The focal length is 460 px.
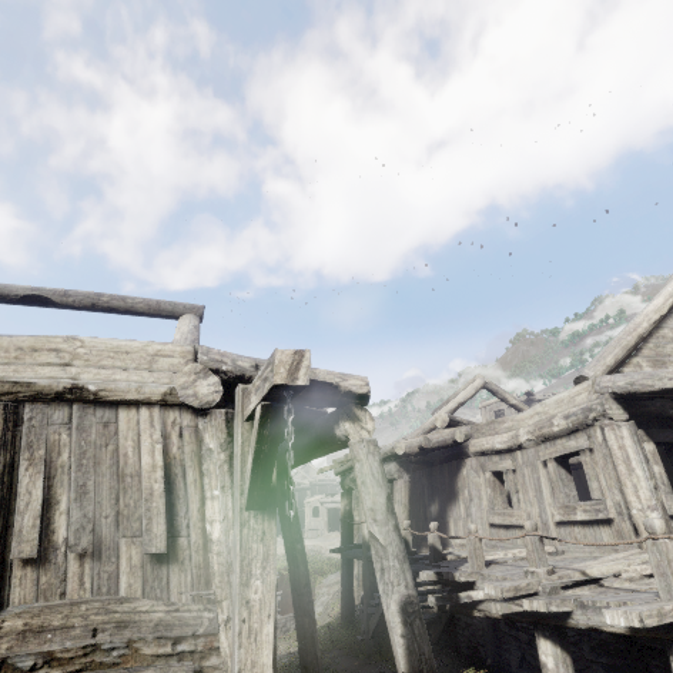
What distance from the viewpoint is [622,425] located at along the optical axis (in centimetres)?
788

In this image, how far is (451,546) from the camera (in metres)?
12.6

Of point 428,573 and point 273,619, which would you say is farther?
point 428,573

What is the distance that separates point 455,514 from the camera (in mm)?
12598

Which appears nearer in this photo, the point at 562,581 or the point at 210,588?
the point at 210,588

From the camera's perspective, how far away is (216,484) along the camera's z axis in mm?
5262

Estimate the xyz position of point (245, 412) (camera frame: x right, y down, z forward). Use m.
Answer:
(-0.67, 0.58, 3.33)

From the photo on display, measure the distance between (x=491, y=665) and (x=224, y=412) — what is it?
31.1ft

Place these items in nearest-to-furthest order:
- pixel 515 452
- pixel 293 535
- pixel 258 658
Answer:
pixel 258 658
pixel 293 535
pixel 515 452

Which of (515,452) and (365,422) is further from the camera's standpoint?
(515,452)

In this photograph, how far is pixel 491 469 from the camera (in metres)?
11.3

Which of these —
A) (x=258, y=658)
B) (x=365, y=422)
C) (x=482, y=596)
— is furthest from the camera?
(x=482, y=596)

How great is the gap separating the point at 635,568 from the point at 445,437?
19.2 ft

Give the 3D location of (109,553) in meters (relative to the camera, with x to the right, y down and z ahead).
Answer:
(-2.39, 2.31, 4.70)

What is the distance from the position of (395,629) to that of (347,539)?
1006 cm

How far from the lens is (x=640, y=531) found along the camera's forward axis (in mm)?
7212

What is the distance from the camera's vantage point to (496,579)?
7161 millimetres

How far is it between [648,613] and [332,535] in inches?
1534

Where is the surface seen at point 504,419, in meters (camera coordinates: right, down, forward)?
(4.06, 2.08, 11.01)

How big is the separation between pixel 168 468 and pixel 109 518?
775 mm

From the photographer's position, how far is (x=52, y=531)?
4.63 m

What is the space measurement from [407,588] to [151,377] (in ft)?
13.3

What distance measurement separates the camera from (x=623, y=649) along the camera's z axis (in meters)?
7.41
